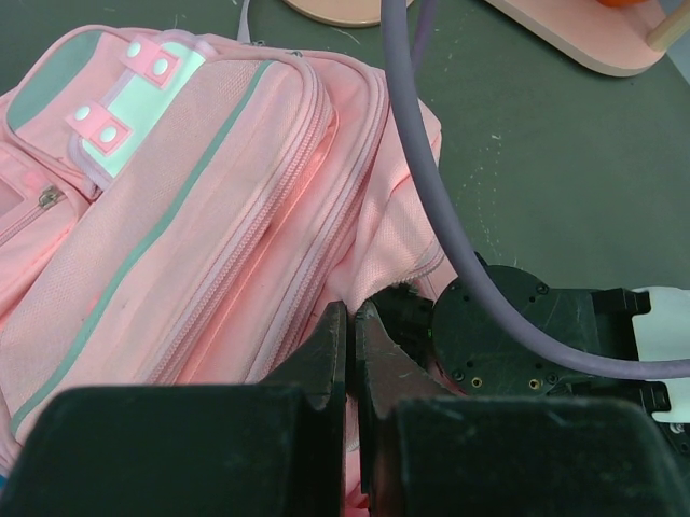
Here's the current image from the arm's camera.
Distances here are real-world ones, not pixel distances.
1. how far is it point [46, 467] to point [591, 367]
A rough figure will do.
17 centimetres.
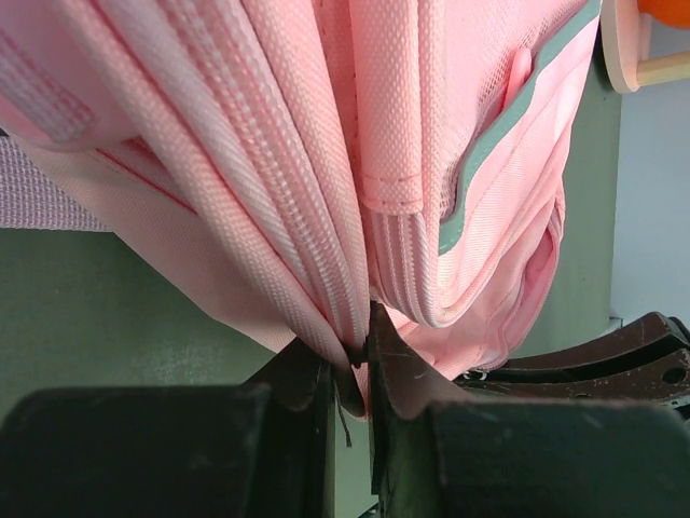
2. how far is it point [430, 198] to point [181, 248]
A rough figure will do.
7 centimetres.
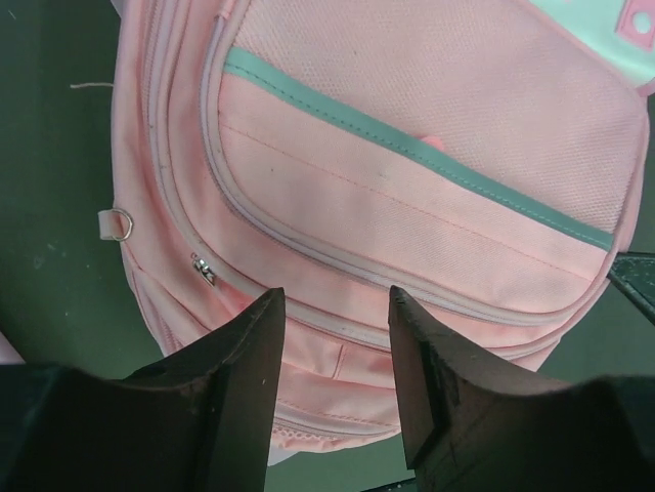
3. how far is it point [199, 292] to point [569, 379]
A rough figure will do.
42 centimetres.
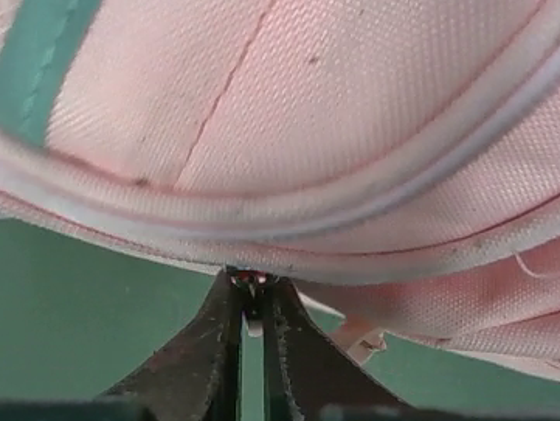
4. how far is it point [523, 339] to point [56, 246]
A rough figure will do.
18 centimetres.
